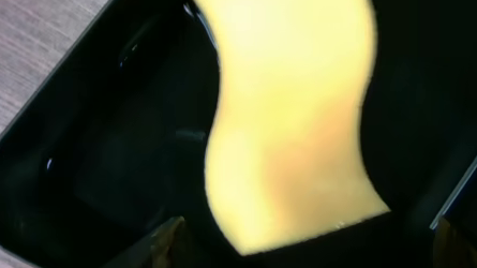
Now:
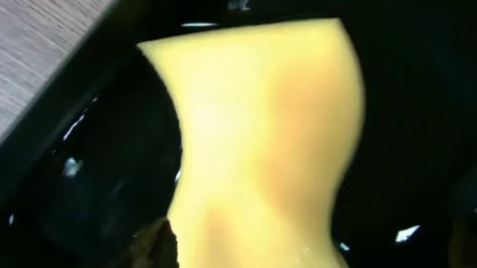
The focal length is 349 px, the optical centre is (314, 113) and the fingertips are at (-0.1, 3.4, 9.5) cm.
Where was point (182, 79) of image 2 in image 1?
[219, 10]
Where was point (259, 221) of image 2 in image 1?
[295, 145]
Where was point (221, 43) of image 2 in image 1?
out of view
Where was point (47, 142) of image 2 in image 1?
[91, 88]
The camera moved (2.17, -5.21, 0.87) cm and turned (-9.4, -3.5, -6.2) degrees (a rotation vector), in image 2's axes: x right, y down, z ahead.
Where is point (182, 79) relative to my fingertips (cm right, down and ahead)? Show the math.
Match in image 1: (219, 10)
Lens distortion: small
Without the rotation = (219, 10) rotated by (9.4, 3.5, 6.2) degrees = (251, -63)
Shift in y = -63 - 79 = -142 px
Pixels from centre = -63 - 113 = -176 px
Depth = (focal length · move down - pixels from centre · move ahead) / shift = (349 · (-5.21) - (-176) · 0.87) / (-142) = (-1818.29 - (-153.12)) / (-142) = -1665.17 / (-142) = 11.7 cm
Right of the camera = (x - centre x) · depth / focal length = (182 - 314) · 11.7 / 349 = -4.4 cm
Down from the camera = (y - centre y) · depth / focal length = (79 - 113) · 11.7 / 349 = -1.1 cm
Offset = (right, down, depth) - fingertips = (-4.4, -1.1, 11.7) - (-0.1, 3.4, 9.5) = (-4.3, -4.5, 2.2) cm
Between the fingers? no
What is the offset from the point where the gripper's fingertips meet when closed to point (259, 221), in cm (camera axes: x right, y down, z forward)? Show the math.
Match in image 1: (295, 145)
Lens distortion: small
Without the rotation = (295, 145) rotated by (9.4, 3.5, 6.2) degrees = (316, 87)
Shift in y = 87 - 221 = -134 px
Pixels from centre = 87 - 113 = -26 px
Depth = (focal length · move down - pixels from centre · move ahead) / shift = (349 · (-5.21) - (-26) · 0.87) / (-134) = (-1818.29 - (-22.62)) / (-134) = -1795.67 / (-134) = 13.4 cm
Right of the camera = (x - centre x) · depth / focal length = (259 - 314) · 13.4 / 349 = -2.1 cm
Down from the camera = (y - centre y) · depth / focal length = (221 - 113) · 13.4 / 349 = 4.1 cm
Offset = (right, down, depth) - fingertips = (-2.1, 4.1, 13.4) - (-0.1, 3.4, 9.5) = (-2.0, 0.7, 3.9) cm
Between the fingers? no
